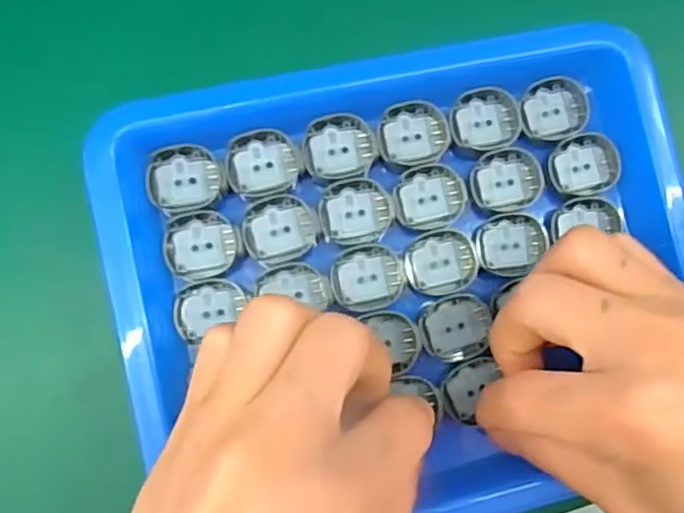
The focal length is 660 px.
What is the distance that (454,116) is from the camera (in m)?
0.26

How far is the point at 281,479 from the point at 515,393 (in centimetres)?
8.0

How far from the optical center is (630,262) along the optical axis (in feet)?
0.66

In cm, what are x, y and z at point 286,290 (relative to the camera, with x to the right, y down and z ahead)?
(-2.0, 1.3, 25.4)

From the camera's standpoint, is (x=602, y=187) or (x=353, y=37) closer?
(x=602, y=187)

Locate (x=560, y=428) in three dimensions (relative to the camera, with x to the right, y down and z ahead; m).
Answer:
(0.065, 0.051, 0.189)

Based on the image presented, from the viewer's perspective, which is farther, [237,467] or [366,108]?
[366,108]

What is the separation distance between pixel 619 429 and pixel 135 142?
189 millimetres

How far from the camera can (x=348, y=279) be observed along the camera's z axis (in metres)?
0.26

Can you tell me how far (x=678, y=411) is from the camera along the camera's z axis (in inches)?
6.83

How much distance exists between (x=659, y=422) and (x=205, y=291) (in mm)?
164

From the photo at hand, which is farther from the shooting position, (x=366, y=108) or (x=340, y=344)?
(x=366, y=108)

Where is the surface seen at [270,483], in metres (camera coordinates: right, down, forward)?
(-0.018, 0.058, 0.170)

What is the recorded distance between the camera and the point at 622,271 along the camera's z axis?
0.655 feet

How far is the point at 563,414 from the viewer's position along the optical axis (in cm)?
18.7

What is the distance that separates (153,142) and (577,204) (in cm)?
16.7

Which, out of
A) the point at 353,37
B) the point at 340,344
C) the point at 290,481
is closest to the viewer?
the point at 290,481

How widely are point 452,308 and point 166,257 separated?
0.362ft

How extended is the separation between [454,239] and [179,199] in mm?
107

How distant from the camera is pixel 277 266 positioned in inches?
10.06

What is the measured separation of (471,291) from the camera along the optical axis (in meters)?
0.26

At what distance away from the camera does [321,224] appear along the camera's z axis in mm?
258

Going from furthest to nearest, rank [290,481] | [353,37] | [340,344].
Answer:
[353,37] → [340,344] → [290,481]
